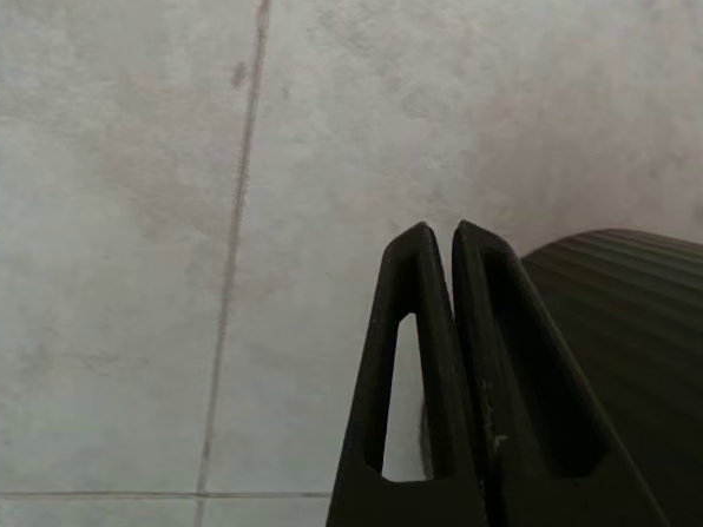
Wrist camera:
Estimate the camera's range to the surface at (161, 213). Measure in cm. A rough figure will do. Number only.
33
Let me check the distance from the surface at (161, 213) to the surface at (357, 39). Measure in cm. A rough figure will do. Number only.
11
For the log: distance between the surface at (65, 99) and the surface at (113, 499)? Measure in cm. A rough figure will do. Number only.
18
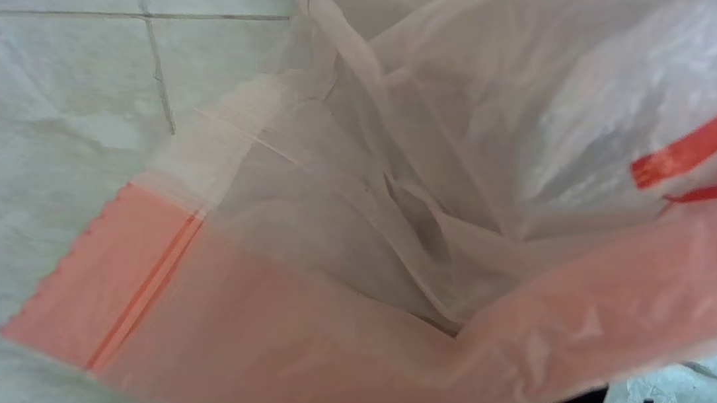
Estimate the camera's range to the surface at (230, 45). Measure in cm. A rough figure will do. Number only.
33
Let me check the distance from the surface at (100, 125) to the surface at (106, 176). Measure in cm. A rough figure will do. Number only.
5
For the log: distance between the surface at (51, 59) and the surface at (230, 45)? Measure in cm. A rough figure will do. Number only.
12
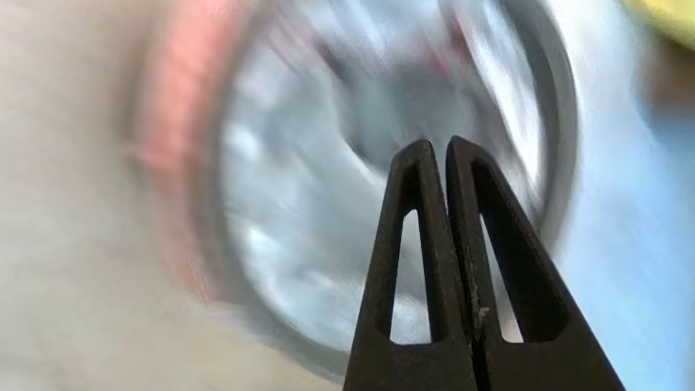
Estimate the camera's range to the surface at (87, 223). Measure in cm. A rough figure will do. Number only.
53
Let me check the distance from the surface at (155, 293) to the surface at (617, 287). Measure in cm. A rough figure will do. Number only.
74
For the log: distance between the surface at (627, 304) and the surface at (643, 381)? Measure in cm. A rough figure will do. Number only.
17
